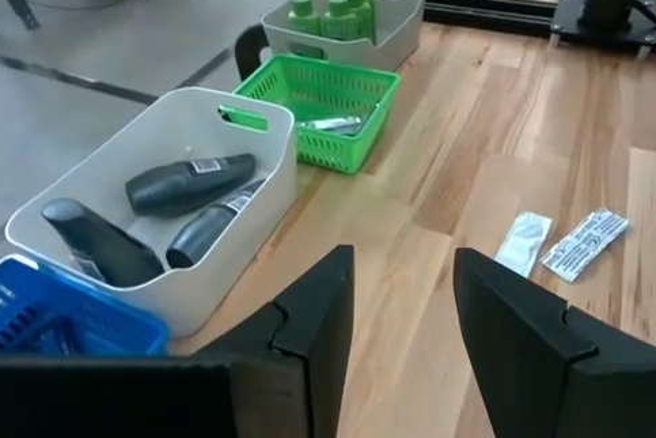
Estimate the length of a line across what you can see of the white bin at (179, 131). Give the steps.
Actual size ≈ 15.2 cm
Edges: (104, 144), (254, 252)
Size in the image = √((254 − 104)² + (252 − 144)²) = 185 px
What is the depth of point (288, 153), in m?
0.370
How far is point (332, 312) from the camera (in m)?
0.074
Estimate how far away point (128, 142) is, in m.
0.372
